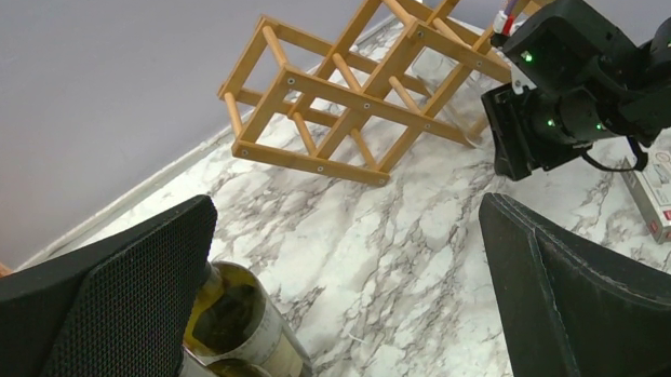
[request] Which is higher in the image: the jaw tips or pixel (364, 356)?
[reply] The jaw tips are higher in the image.
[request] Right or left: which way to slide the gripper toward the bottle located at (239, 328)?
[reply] Relative to my fingers, the bottle located at (239, 328) is on my left.
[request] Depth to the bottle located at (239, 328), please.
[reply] Measured from the camera, the bottle located at (239, 328) is 0.356m away.
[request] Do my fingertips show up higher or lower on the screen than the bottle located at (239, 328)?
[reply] In the image, the fingertips appear higher than the bottle located at (239, 328).
